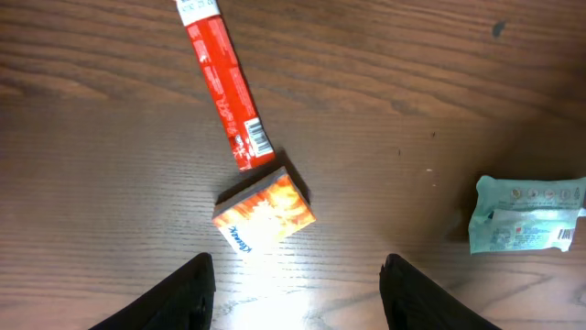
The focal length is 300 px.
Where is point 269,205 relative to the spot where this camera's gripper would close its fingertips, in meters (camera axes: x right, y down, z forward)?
(-0.020, 0.000, 0.149)

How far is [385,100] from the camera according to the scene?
27.2cm

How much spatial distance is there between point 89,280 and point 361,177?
0.874 feet

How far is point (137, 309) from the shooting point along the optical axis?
61mm

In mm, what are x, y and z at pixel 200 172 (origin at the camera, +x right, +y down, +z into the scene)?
(-83, 7, 260)

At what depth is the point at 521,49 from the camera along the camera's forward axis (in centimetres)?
28.2

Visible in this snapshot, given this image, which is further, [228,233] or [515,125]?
[515,125]

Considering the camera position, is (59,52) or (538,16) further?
(538,16)

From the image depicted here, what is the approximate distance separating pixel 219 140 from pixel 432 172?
209mm

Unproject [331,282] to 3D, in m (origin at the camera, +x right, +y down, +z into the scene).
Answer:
(0.038, 0.122, 0.307)

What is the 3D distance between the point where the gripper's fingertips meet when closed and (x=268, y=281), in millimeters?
218

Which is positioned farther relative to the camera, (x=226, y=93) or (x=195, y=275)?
(x=226, y=93)

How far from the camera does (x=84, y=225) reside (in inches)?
10.01

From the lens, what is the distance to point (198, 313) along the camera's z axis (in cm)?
8.6

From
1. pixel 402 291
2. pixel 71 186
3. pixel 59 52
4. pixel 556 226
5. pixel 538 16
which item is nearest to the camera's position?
pixel 402 291

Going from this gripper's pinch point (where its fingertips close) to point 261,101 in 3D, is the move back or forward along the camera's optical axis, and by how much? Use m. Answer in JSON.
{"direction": "forward", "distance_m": 0.159}

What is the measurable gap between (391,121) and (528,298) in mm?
290

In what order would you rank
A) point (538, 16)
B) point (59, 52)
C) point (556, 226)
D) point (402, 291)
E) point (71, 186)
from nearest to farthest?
point (402, 291), point (59, 52), point (71, 186), point (538, 16), point (556, 226)

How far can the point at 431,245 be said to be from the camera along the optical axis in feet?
1.04

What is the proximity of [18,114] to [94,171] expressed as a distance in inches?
2.65

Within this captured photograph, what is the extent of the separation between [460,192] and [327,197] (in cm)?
14.2

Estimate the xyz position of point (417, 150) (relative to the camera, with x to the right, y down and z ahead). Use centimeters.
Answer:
(11.9, -1.4, 28.8)

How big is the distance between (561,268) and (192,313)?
0.45 meters

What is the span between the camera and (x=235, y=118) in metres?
0.24

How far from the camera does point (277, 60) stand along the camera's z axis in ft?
0.82

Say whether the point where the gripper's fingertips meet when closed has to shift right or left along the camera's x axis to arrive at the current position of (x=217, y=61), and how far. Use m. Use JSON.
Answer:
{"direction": "left", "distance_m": 0.060}

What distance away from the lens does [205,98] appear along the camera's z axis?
9.71 inches
